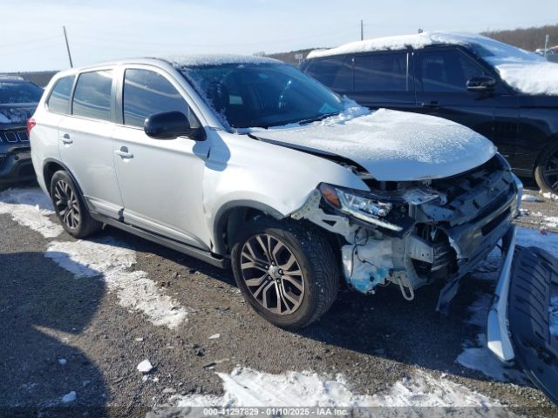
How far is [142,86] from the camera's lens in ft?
13.0

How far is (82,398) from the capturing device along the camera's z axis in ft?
8.88

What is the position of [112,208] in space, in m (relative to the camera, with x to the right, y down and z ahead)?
(-1.57, 0.00, 4.41)

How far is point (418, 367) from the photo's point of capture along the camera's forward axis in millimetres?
2836

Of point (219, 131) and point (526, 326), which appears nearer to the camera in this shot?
point (526, 326)

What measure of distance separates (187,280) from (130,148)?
123cm

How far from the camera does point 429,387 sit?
265cm

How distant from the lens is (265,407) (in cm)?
257

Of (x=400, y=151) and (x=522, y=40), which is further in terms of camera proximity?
(x=522, y=40)

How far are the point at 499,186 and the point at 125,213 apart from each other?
311cm

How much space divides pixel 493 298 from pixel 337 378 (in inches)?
42.0

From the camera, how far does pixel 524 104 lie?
5598 mm

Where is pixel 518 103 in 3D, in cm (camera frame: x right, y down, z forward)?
(288, -128, 563)

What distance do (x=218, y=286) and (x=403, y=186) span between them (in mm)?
1881

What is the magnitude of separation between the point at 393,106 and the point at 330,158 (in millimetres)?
4106

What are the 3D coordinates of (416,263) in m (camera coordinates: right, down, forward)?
(0.82, 0.33, 2.79)

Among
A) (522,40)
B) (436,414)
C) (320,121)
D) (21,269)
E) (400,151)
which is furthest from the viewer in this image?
(522,40)

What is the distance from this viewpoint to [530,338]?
101 inches

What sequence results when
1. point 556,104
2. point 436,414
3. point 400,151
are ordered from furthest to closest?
1. point 556,104
2. point 400,151
3. point 436,414

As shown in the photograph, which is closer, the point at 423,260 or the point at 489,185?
the point at 423,260

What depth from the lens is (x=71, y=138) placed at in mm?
4668

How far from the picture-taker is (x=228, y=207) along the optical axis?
3217 millimetres

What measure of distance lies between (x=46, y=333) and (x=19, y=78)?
752 cm
